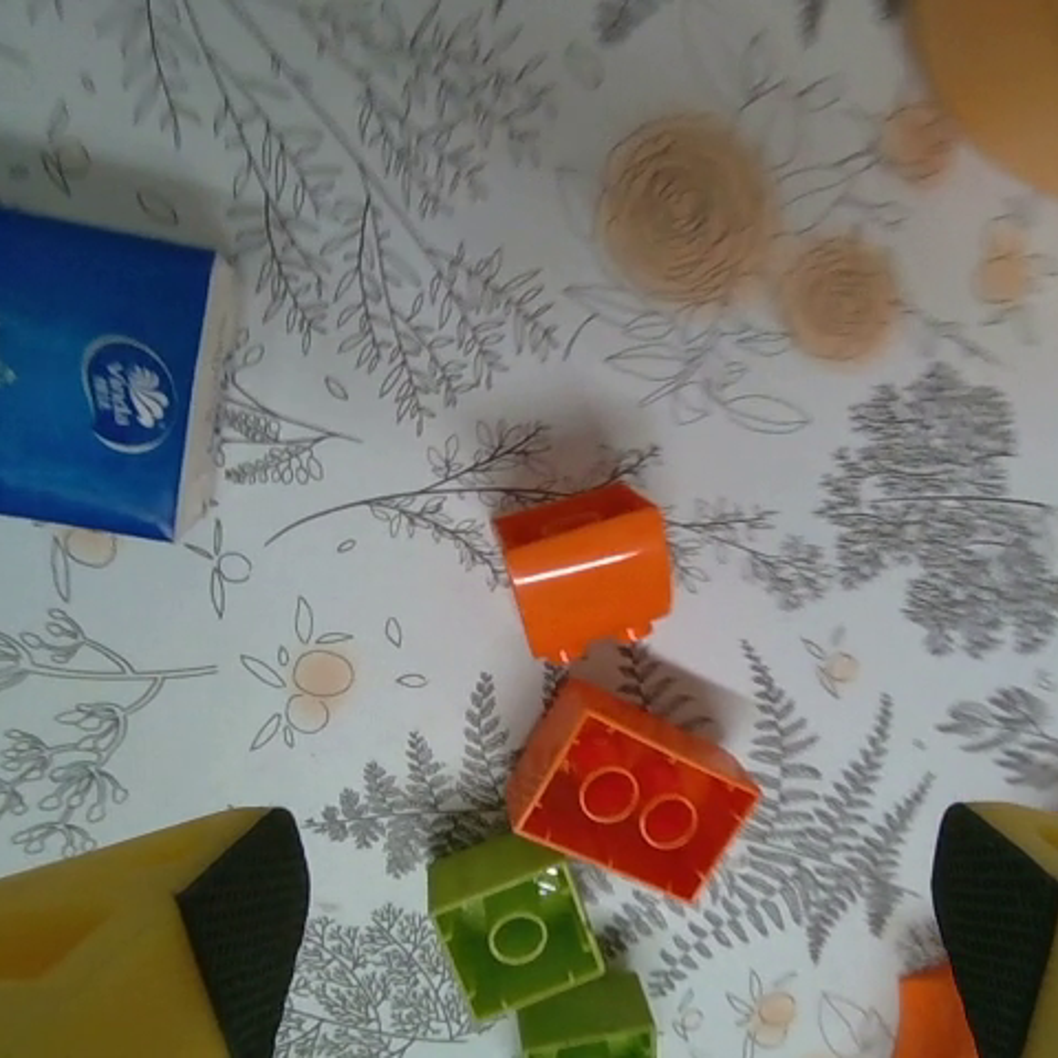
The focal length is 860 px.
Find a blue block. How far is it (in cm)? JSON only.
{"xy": [49, 393], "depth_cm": 14.4}
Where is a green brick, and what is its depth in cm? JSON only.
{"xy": [516, 935], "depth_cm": 19.3}
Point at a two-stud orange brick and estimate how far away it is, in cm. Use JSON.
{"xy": [631, 787], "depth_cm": 18.8}
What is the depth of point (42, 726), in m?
0.181
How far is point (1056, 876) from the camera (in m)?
0.071
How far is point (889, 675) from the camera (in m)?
0.221
